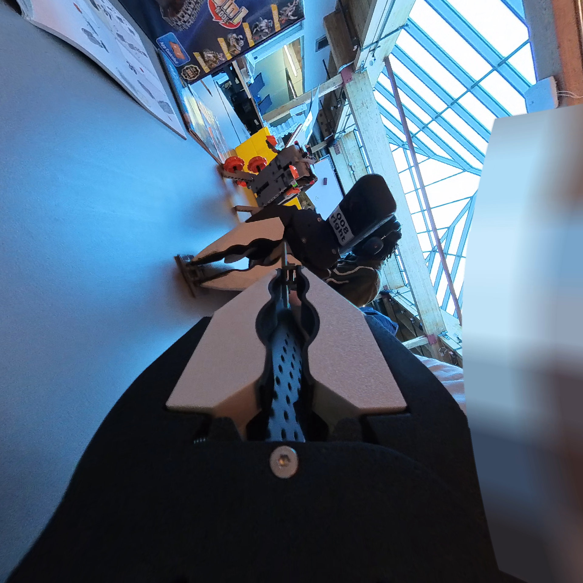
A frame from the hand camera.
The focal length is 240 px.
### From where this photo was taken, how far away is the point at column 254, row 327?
Around 9.0 cm.

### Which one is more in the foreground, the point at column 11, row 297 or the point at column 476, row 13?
The point at column 11, row 297.

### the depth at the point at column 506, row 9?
Around 381.1 cm.

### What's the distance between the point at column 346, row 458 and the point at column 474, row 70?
Around 728.7 cm.

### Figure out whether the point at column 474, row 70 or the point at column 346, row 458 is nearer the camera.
The point at column 346, row 458.

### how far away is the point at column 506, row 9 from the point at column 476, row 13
Around 50.8 cm.

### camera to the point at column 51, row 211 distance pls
Around 11.2 cm.

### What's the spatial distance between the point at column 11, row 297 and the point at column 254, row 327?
Around 8.6 cm.

